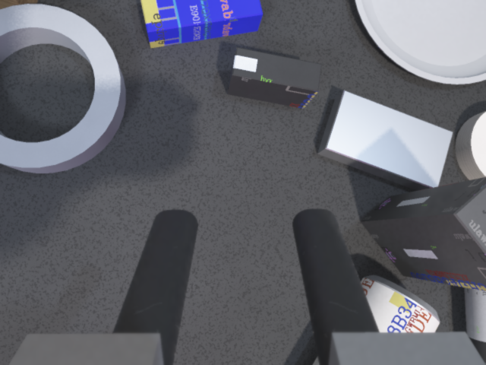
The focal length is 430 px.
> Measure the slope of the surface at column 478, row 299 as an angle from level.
74 degrees
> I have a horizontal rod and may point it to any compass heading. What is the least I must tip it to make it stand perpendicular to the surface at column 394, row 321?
70 degrees
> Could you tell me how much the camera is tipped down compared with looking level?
80 degrees
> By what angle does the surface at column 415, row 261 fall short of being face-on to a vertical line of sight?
90 degrees
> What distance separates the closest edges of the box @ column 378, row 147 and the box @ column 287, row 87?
2.0 cm
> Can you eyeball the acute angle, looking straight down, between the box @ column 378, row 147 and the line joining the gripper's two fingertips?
19 degrees
